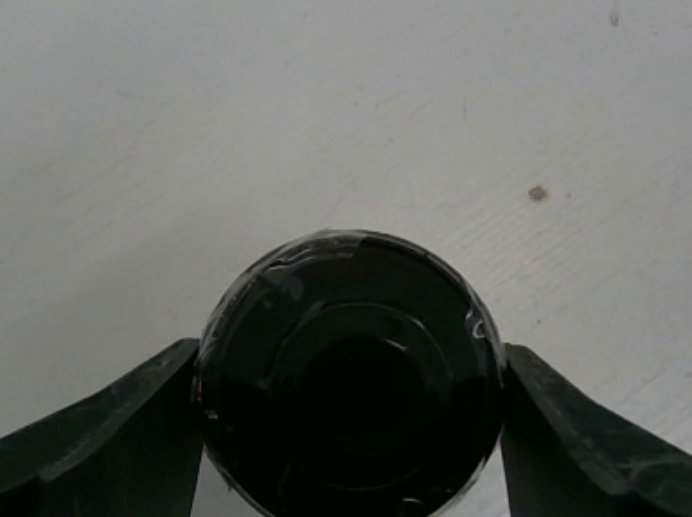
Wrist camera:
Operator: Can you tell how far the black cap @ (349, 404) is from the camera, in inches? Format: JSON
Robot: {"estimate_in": 4.8}
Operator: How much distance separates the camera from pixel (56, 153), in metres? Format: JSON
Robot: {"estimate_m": 0.247}
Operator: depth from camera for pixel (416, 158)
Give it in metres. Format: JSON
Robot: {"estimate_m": 0.248}
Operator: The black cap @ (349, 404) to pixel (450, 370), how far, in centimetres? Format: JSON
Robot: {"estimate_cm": 1.9}
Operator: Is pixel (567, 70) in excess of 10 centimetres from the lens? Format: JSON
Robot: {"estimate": true}
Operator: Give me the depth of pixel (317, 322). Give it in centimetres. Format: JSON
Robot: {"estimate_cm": 12.4}
